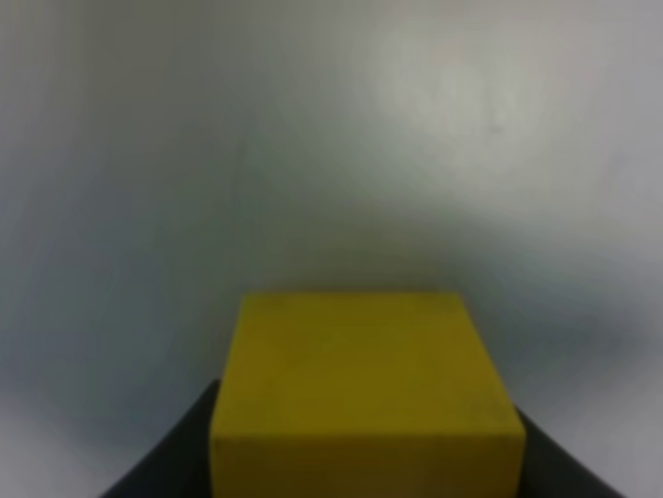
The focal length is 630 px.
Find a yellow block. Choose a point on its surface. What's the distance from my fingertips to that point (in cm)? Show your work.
Where the fingertips would meet: at (354, 406), depth ≈ 12.4 cm
Yellow block: at (363, 389), depth ≈ 9.0 cm
Ahead = object depth - fingertip depth = 9.0 - 12.4 = -3.4 cm
Right of the fingertips ≈ 0.0 cm
Down from the fingertips ≈ -1.1 cm
Total distance = √(ahead² + right² + down²) = √((-3.4)² + 0.0² + (-1.1)²) = 3.6 cm
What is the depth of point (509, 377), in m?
0.13
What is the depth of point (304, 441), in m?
0.08
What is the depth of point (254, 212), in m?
0.12
